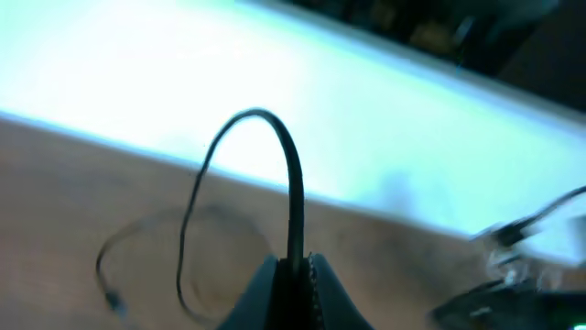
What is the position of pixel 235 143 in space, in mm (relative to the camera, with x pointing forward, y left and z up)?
(649, 129, 48)

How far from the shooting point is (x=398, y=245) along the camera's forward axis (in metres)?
0.74

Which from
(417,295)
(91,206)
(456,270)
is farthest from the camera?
(456,270)

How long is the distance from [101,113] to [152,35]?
22.2 centimetres

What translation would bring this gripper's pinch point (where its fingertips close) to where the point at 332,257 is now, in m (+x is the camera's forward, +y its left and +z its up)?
(0.559, -0.084, -0.168)

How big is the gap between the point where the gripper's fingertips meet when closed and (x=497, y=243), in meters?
0.35

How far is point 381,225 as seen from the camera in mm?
773

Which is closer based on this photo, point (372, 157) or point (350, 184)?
point (372, 157)

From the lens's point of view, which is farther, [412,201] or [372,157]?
[412,201]

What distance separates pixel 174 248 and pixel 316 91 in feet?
1.30

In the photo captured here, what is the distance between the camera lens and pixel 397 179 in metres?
0.70

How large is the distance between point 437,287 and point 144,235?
2.117ft

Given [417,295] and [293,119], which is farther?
[417,295]

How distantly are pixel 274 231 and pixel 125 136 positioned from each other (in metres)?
0.39

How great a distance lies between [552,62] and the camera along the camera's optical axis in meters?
1.05

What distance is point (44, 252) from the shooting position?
0.48 meters

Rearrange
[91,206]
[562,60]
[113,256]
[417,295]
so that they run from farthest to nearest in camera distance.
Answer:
[562,60]
[417,295]
[91,206]
[113,256]

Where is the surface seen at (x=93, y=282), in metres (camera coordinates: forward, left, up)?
(0.471, 0.322, -0.188)

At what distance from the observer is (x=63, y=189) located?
56.6 cm

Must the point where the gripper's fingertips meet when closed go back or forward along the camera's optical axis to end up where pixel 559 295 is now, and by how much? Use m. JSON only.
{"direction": "forward", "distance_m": 0.202}

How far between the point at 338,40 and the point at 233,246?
0.43 m

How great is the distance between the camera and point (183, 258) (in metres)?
0.55

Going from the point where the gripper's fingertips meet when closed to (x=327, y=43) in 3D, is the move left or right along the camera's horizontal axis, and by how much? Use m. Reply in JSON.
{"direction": "right", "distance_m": 0.056}

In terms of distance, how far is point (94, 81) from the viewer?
22.09 inches

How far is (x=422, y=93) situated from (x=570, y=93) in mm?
874

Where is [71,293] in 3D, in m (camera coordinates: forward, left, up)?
(0.450, 0.342, -0.196)

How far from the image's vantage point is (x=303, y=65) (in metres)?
0.53
